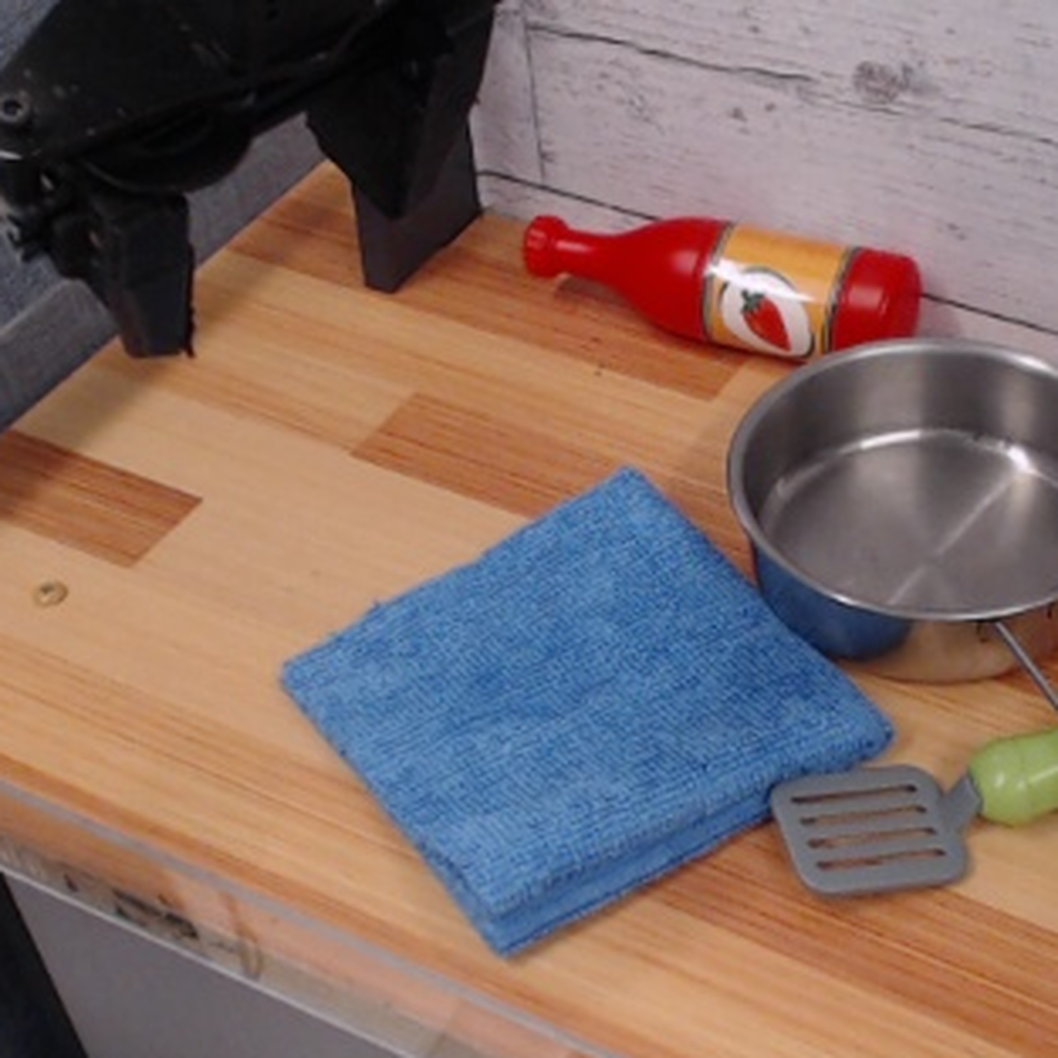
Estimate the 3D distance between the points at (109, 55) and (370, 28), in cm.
5.1
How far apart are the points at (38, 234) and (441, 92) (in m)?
0.076
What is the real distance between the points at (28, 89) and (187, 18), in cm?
2.7
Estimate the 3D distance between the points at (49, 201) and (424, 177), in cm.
8.2
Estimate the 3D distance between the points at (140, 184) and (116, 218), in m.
0.007
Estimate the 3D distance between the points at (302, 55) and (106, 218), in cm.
3.9
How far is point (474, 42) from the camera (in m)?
0.353
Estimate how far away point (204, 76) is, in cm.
31.4
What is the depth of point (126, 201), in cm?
31.9
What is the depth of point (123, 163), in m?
0.319
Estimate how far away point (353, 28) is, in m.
0.325
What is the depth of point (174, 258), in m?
0.335
